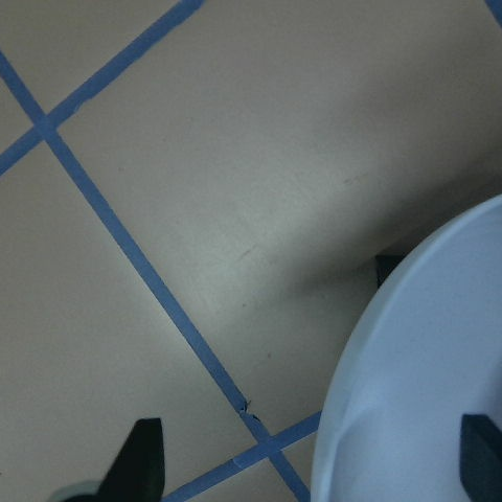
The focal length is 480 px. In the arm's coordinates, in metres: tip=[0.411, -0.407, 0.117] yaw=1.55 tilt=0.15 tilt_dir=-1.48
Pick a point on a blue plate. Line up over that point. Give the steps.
Blue plate: pixel (477, 346)
Where the gripper would land: (308, 426)
Error right in the picture ≈ 0.072 m
Error up in the picture ≈ 0.004 m
Picture right, in the arm's axes = (cos(yaw), sin(yaw)) = (cos(1.55), sin(1.55)) = (0.021, 1.000)
Picture up, in the arm's axes = (-sin(yaw), cos(yaw)) = (-1.000, 0.021)
Move = error right × picture right + error up × picture up = 0.072 × (0.021, 1.000) + 0.004 × (-1.000, 0.021) = (-0.002, 0.072) m
New position = tip + move = (0.411, -0.407) + (-0.002, 0.072) = (0.409, -0.335) m
Length of the move = √((-0.002)² + 0.072²) = 0.072 m
Lined up before moving (within 0.02 m)? 0.072 ≥ 0.02, so no
